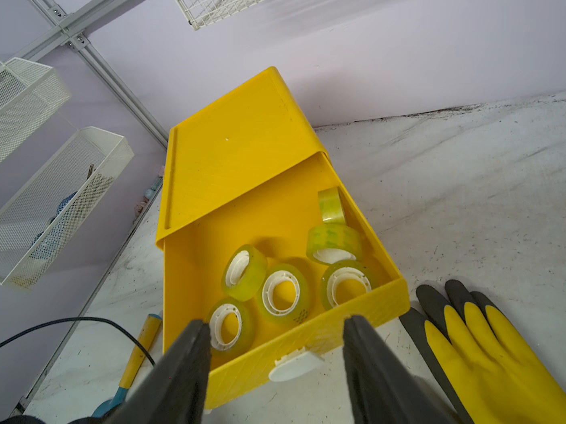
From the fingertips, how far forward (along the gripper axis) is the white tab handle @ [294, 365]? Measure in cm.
5
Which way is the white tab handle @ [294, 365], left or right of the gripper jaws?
right
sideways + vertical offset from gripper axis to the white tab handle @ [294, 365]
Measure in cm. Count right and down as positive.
[1, 10]
